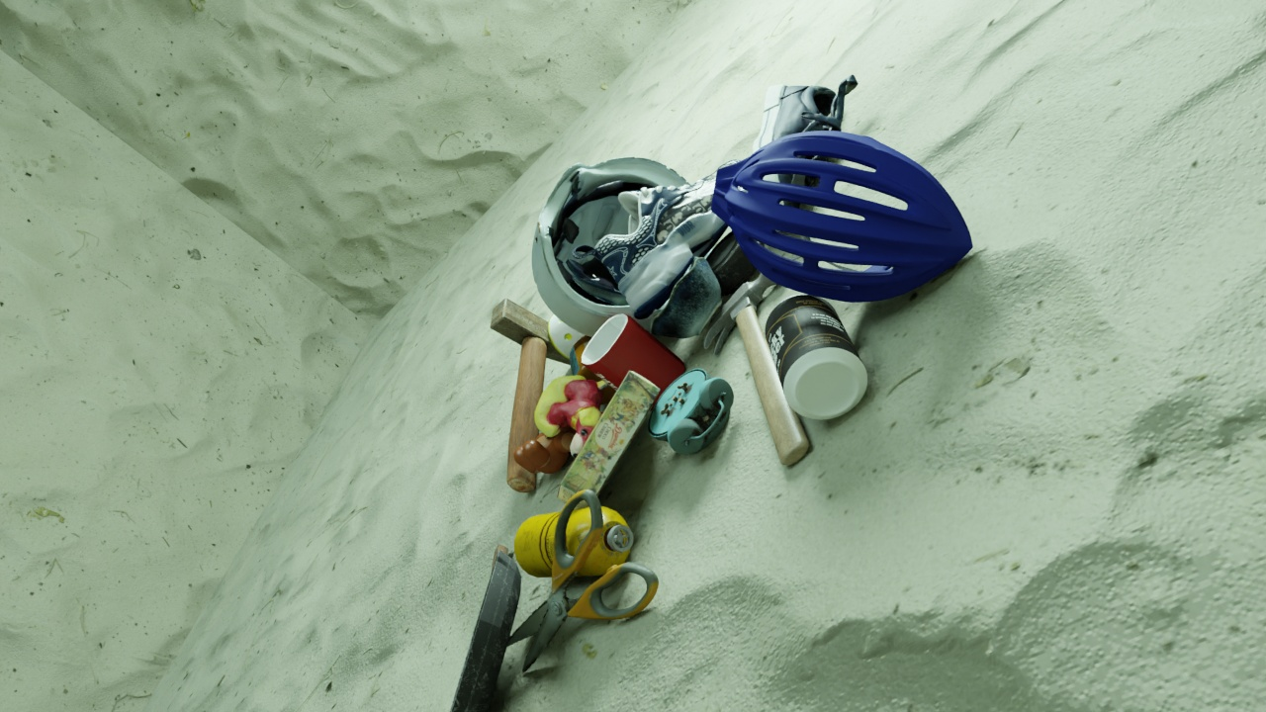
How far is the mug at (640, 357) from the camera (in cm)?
112.5
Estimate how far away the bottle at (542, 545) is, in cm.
94.3
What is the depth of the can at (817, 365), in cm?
82.1
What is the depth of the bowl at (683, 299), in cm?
108.1
